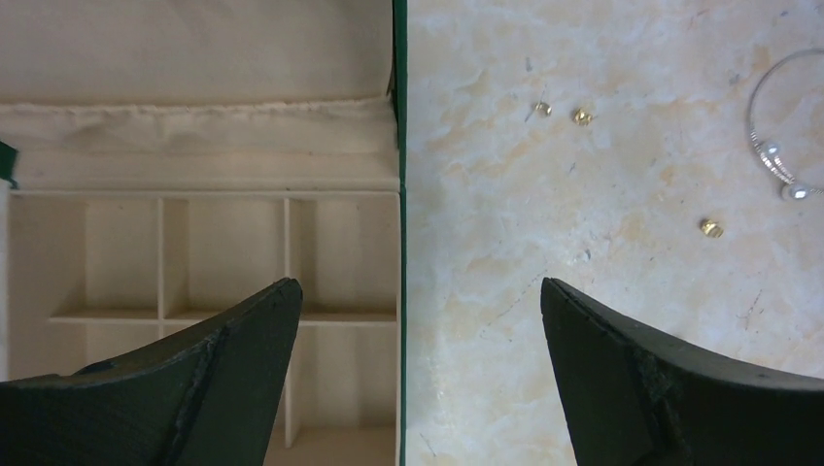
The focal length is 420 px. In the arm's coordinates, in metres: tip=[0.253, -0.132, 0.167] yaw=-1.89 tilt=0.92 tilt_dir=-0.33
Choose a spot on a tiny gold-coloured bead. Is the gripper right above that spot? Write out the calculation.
Tiny gold-coloured bead: pixel (710, 228)
Where the gripper would land: (417, 271)
Error right in the picture ≈ 0.216 m
Error up in the picture ≈ 0.031 m
Picture right, in the arm's axes = (cos(yaw), sin(yaw)) = (cos(-1.89), sin(-1.89)) = (-0.314, -0.949)
Picture up, in the arm's axes = (-sin(yaw), cos(yaw)) = (0.949, -0.314)
Move = error right × picture right + error up × picture up = 0.216 × (-0.314, -0.949) + 0.031 × (0.949, -0.314) = (-0.038, -0.215) m
Goal = tip + move = (0.253, -0.132) + (-0.038, -0.215) = (0.215, -0.347) m
Length of the move = √((-0.038)² + (-0.215)²) = 0.218 m
Lined up (within 0.02 m)? 0.218 ≥ 0.02, so no
